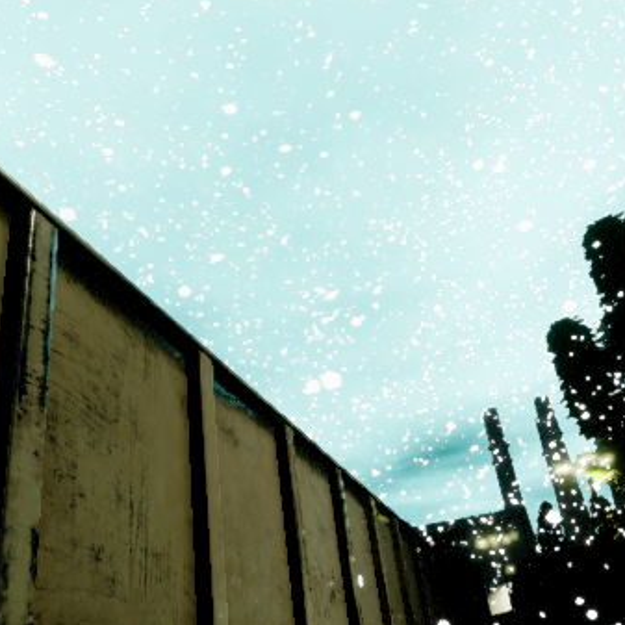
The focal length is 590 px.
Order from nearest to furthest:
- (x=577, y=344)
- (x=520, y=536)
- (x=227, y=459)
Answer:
(x=227, y=459) → (x=577, y=344) → (x=520, y=536)

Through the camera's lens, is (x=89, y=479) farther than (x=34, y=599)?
Yes

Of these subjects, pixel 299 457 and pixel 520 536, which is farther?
pixel 520 536

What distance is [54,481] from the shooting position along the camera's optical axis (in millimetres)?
1820

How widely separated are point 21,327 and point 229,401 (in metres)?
1.67

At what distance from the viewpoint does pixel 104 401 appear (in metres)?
2.22

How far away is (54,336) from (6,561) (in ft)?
2.79

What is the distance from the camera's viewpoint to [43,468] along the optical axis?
1.79 m

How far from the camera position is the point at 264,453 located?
3.63 metres

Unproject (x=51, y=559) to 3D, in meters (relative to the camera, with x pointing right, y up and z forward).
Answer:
(-0.80, -0.76, 1.69)

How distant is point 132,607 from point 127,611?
0.04 metres

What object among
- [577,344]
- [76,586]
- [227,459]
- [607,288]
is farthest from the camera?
[577,344]

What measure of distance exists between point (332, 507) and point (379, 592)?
1.30m

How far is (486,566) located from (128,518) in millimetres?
64640

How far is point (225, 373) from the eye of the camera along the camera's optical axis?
10.6 ft

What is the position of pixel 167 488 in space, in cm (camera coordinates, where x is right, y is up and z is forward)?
(-62, -77, 244)

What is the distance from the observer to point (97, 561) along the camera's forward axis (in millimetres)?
1872

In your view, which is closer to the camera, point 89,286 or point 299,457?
point 89,286

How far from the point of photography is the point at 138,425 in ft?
7.83

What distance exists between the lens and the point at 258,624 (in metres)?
2.82

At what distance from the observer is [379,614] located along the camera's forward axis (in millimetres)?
5101

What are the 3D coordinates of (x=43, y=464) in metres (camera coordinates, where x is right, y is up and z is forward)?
(-0.86, -0.49, 1.80)

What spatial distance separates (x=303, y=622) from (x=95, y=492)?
187 centimetres
